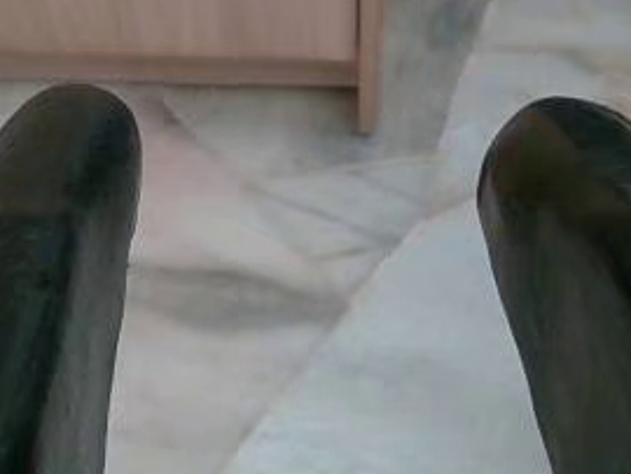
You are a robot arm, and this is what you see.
Question: Please give distance of the surface at [368, 377] from the surface at [349, 157]. Answer in cm. Number only.
Answer: 21.8

Question: For the surface at [213, 120] and the surface at [368, 377], which is farther from the camera?
Answer: surface at [213, 120]

Question: In this picture, how far from the camera is the surface at [297, 458], in cm? Number only.
Answer: 69.3

Question: For the log: distance between the surface at [599, 283] and the surface at [297, 458], in cm? Number only.
Answer: 63.4

Question: Estimate the true distance between the surface at [426, 54] and the surface at [447, 353]. Answer in cm. Number only.
Answer: 33.1

Question: What is the depth separation between the surface at [447, 353] and the surface at [426, 54], the farther of the two, in cm? Number only.
Answer: 19.3

